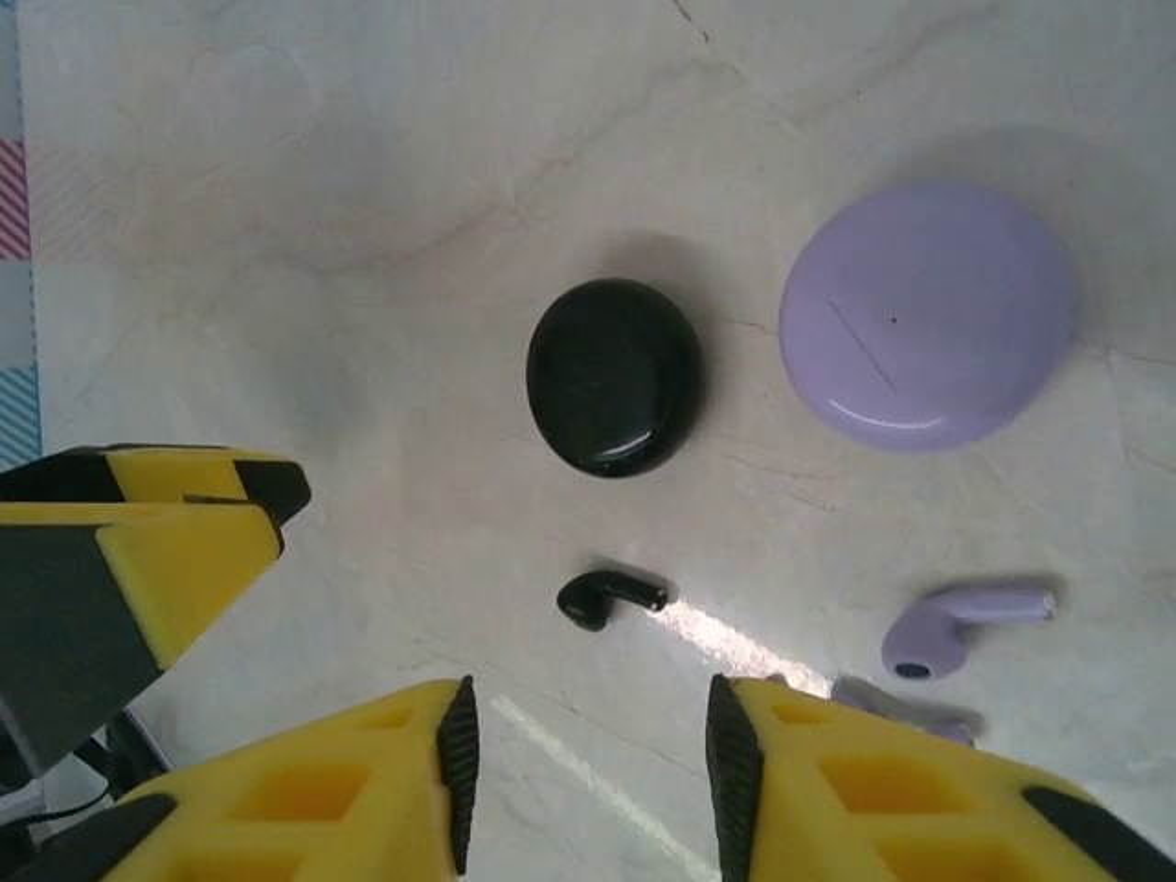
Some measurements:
[request] If you faced the camera, which of your ears, right or left, would be farther from the wireless bluetooth earbuds at (960, 631)?
A: right B: left
[reply] A
[request] To move the wireless bluetooth earbuds at (960, 631) farther from the middle of the picture, which way would it have to go, left or right?
A: right B: left
[reply] A
[request] For a person standing where the camera is and facing the same way, which hand, left or right, is farther from the lavender charging case at (928, 313)?
A: right B: left
[reply] B
